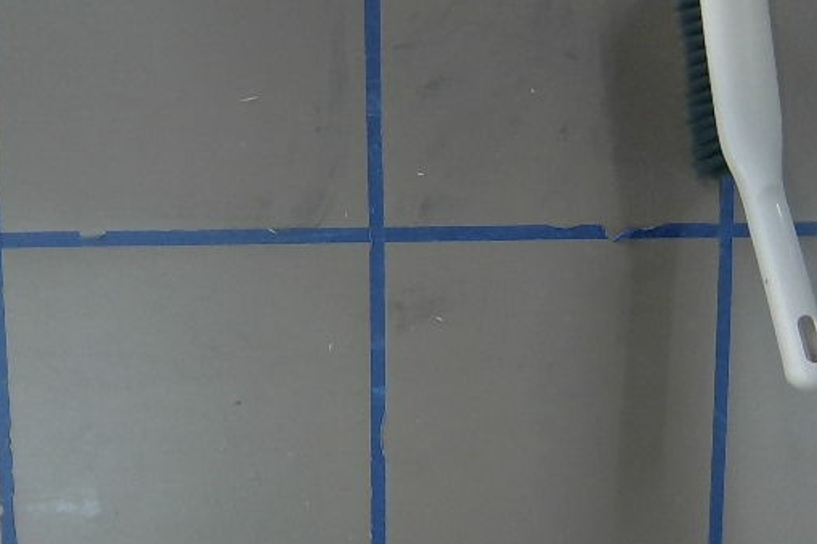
the handle at (803, 347) actual length (centimeters) = 12.3
measured depth of the handle at (803, 347) (centimeters) = 42.7
